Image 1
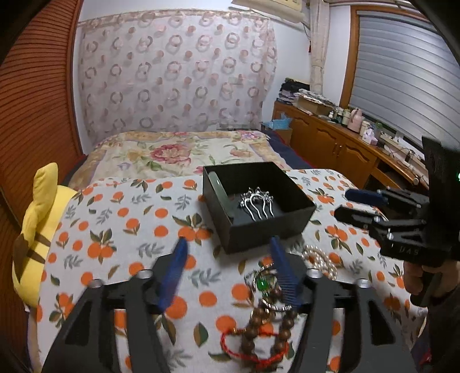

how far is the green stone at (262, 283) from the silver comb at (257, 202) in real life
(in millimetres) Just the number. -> 142
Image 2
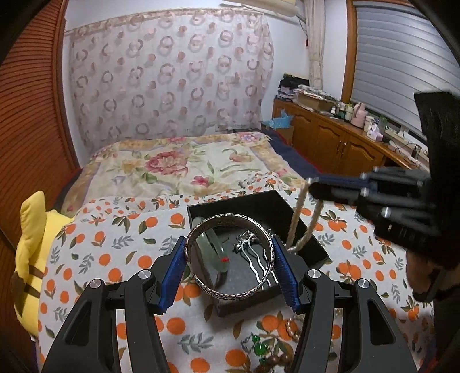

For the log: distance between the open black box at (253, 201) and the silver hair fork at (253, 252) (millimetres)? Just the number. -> 71
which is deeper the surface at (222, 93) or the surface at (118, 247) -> surface at (222, 93)
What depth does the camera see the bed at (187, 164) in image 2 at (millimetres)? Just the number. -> 974
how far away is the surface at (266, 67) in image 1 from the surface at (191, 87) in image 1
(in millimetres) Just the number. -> 941
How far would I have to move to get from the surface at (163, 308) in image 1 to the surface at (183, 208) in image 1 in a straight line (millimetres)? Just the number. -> 220
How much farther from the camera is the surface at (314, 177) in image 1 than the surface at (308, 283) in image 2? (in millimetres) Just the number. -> 338
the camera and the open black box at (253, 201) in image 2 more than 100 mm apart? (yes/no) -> yes
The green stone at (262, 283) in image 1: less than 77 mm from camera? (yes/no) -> no
